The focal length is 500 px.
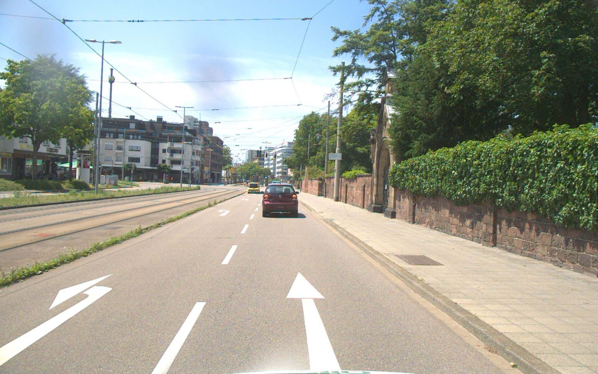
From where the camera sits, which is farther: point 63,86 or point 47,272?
point 63,86

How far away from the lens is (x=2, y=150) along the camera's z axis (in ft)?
171

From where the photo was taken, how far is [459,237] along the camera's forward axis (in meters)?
13.7

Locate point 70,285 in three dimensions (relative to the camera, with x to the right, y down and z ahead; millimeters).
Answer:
(-3398, 1404, 7316)

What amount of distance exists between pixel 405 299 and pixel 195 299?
2.77m

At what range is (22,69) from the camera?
44819 millimetres

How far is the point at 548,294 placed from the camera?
6.67m

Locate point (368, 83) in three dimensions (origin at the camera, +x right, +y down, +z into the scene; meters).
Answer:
(3.42, -5.06, 26.59)

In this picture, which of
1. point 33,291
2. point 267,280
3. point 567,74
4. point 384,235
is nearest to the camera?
point 33,291

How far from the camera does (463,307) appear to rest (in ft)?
19.0

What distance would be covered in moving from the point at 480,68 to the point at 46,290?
13.2 meters

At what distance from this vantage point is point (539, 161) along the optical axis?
9.60 meters

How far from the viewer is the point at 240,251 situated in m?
11.2

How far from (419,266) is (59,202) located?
858 inches

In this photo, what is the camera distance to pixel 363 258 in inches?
408

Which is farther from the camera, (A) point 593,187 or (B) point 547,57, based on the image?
(B) point 547,57

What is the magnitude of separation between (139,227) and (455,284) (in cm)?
1107

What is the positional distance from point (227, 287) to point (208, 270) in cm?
147

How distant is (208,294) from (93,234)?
7.93 m

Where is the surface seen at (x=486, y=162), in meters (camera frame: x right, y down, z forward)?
(4.30, -0.49, 11.81)

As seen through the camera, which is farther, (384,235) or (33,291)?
(384,235)

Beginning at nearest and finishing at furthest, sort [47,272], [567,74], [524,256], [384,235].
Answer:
[47,272], [524,256], [384,235], [567,74]

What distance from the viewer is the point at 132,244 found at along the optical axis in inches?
472
